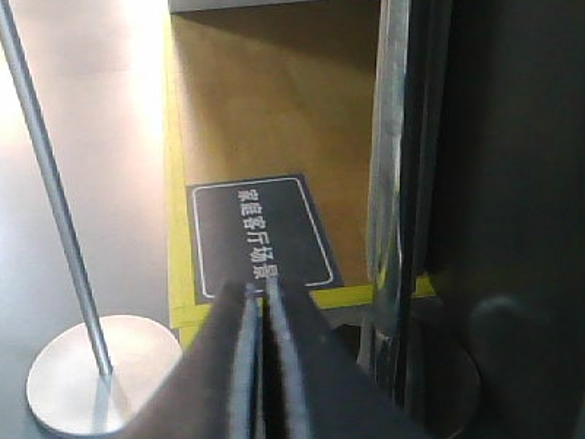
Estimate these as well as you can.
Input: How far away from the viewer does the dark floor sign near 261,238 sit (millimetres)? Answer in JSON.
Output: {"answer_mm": 1676}
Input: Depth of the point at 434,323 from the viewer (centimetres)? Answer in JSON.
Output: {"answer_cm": 145.0}
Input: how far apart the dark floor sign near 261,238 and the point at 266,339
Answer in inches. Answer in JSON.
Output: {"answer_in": 61.9}
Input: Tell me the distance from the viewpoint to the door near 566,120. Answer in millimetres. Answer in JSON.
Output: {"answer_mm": 833}
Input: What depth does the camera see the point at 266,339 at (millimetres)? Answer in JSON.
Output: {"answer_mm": 105}
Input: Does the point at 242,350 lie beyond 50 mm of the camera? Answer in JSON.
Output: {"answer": true}
